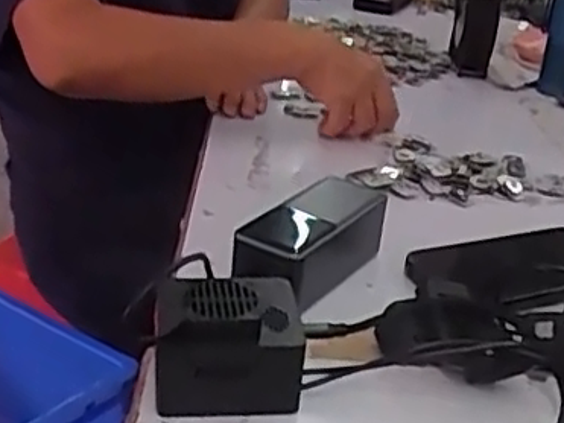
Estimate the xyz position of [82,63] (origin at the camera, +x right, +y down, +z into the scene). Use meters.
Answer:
(-0.190, -0.141, 0.824)

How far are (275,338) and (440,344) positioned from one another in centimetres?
9.6

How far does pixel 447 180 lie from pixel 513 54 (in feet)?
2.139

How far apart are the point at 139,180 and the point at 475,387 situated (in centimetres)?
61.5

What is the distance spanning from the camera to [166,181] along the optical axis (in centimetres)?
100.5

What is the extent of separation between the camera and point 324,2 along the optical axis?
1714 mm

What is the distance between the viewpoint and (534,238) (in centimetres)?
69.0

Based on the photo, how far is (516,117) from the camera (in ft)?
3.438

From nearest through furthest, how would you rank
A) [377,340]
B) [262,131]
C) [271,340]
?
[271,340] → [377,340] → [262,131]

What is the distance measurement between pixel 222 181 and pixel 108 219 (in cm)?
35.0

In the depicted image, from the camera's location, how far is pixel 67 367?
80.1cm

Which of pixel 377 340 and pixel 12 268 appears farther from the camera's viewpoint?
pixel 12 268

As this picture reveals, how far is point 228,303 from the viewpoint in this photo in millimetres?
447

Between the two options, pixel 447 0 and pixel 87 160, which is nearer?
pixel 87 160

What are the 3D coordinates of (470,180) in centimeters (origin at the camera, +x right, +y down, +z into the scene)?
(17.6, -2.9, 79.7)

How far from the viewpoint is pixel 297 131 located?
3.077ft

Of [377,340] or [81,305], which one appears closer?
[377,340]

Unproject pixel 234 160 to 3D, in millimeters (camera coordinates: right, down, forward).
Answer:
(-44, -48, 807)

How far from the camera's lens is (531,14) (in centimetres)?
169.7

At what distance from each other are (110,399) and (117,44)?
33.3 centimetres

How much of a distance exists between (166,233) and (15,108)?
24.3 cm

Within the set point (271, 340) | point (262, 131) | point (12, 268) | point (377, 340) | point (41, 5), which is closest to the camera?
point (271, 340)

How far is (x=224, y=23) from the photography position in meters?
0.839
